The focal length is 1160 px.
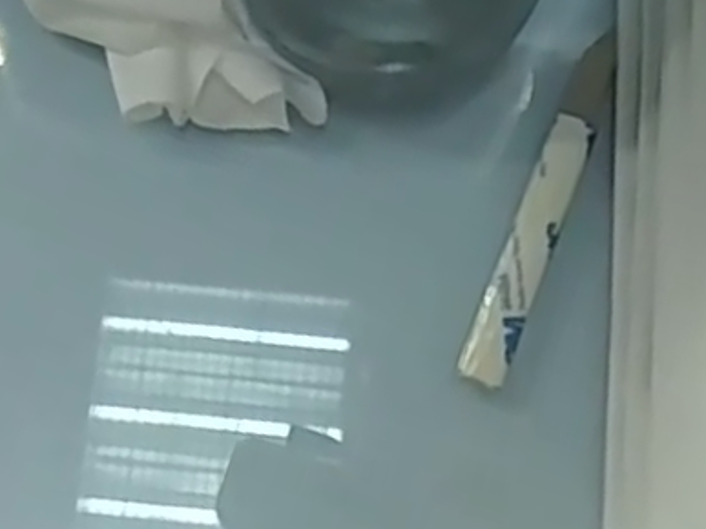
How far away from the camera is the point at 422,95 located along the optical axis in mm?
321

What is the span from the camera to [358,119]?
1.056ft

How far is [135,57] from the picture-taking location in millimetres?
304

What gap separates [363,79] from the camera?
317mm

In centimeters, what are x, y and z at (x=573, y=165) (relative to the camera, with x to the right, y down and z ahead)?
(5.9, -2.7, 31.4)

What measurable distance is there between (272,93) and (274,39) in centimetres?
1.7

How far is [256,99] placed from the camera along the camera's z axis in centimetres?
30.3

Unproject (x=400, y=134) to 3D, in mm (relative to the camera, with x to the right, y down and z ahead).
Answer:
(13, -37, 326)

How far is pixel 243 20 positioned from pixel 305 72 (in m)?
0.02

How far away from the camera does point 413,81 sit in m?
0.32

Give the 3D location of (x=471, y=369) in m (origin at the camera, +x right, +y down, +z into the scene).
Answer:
(0.030, 0.027, 0.306)

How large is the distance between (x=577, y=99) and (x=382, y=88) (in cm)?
5.5

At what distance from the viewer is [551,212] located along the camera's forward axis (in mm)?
313

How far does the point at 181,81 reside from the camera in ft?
1.00

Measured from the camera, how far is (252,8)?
0.30 meters

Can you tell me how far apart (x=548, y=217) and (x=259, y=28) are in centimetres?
9.2

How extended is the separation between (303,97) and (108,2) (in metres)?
0.06

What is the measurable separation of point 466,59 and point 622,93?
0.141 feet
